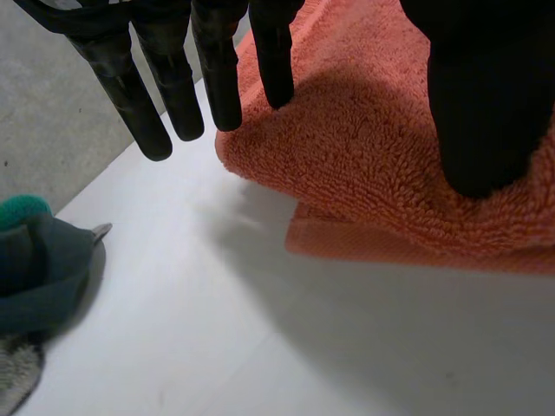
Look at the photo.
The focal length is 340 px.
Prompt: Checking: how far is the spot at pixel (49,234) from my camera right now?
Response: 26.3 centimetres

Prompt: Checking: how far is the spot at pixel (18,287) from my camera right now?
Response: 22.8 centimetres

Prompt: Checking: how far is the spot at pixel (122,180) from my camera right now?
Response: 42.1 centimetres

